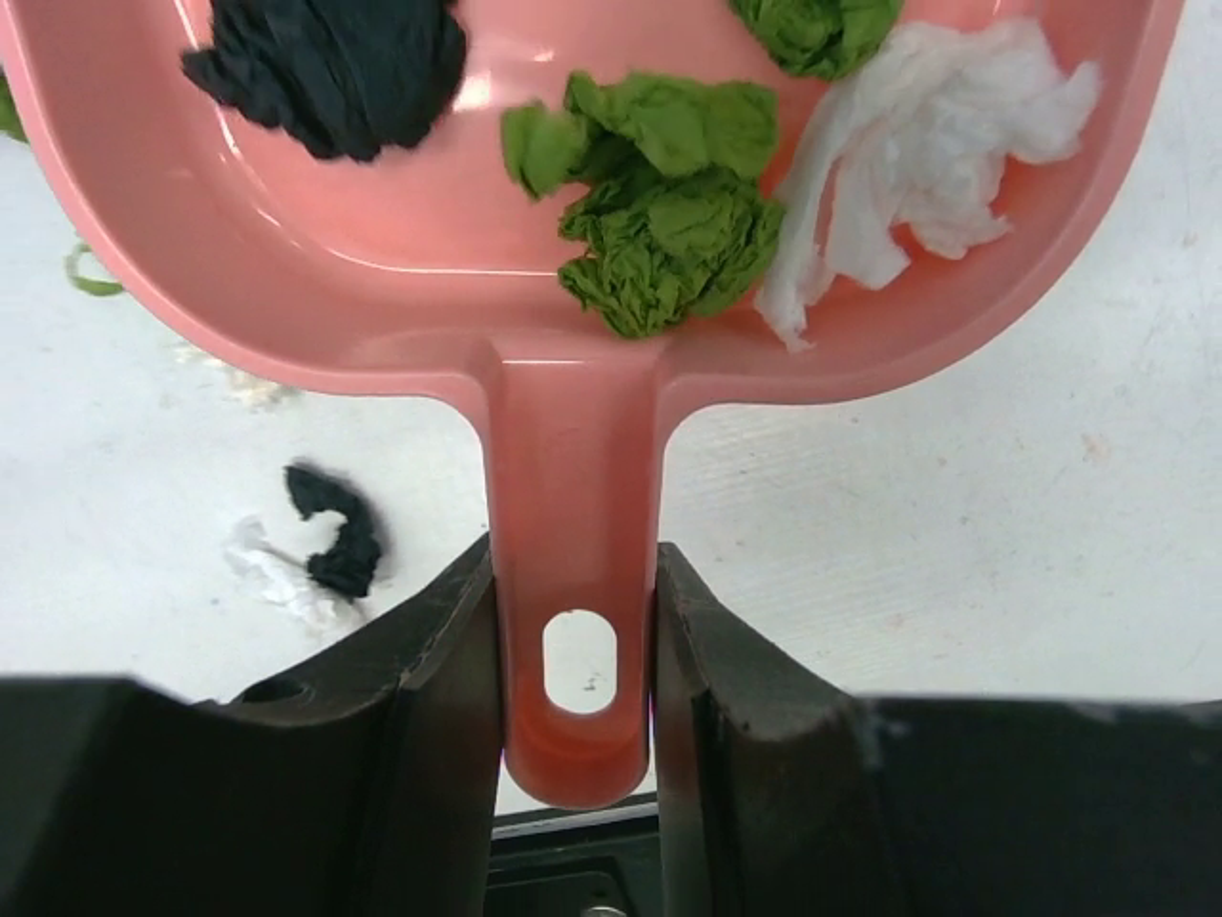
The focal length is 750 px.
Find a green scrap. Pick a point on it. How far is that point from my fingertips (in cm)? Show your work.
Where the fingertips would meet: at (581, 553), depth ≈ 14.9 cm
Green scrap: at (676, 228), depth ≈ 10.2 cm
Ahead = object depth - fingertip depth = 10.2 - 14.9 = -4.7 cm
Right of the fingertips ≈ 1.4 cm
Down from the fingertips ≈ -4.9 cm
Total distance = √(ahead² + right² + down²) = √((-4.7)² + 1.4² + (-4.9)²) = 6.9 cm
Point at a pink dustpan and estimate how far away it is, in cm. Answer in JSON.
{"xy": [396, 276], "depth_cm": 12.3}
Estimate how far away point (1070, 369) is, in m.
0.27
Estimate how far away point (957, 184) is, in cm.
9.7
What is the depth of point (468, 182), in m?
0.12
